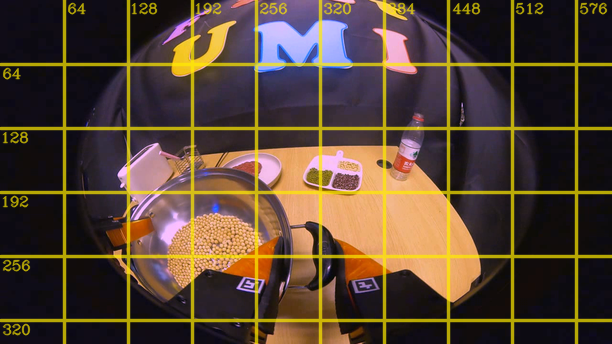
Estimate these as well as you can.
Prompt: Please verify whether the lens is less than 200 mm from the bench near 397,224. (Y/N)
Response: N

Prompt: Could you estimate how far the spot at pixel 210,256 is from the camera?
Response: 160 mm

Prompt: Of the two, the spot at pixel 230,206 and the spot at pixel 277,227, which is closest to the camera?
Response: the spot at pixel 277,227

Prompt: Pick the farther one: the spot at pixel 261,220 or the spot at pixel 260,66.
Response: the spot at pixel 260,66

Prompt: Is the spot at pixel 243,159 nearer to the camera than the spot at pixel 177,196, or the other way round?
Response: the spot at pixel 177,196

